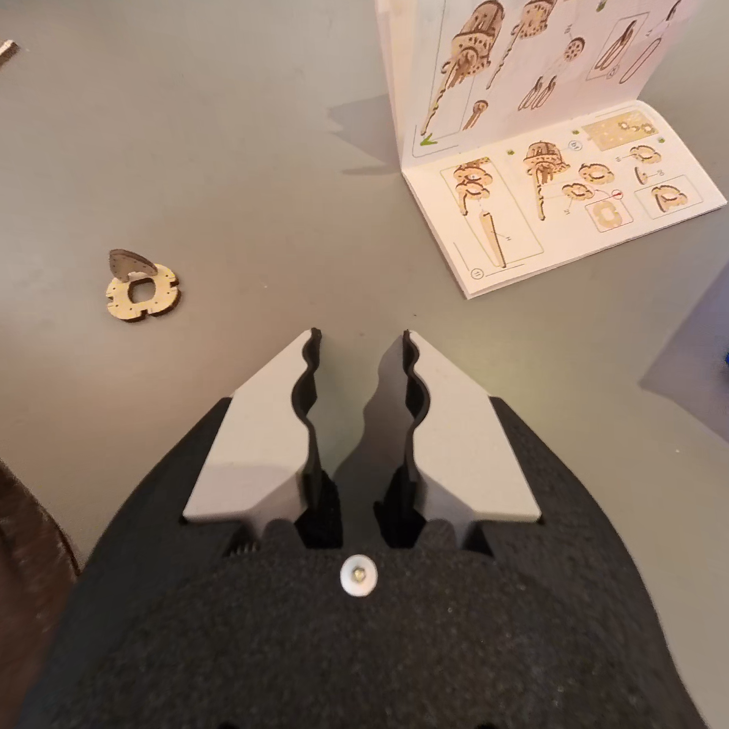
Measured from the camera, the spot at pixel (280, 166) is 183 millimetres away.
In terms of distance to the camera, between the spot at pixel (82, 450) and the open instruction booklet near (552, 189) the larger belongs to the open instruction booklet near (552, 189).
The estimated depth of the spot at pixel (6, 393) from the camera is 145 millimetres.
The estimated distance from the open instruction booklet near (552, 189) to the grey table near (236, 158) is 187 millimetres.
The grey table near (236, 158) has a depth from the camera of 184 millimetres.
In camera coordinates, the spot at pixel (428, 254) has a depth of 169 millimetres.
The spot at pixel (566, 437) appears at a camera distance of 143 millimetres.
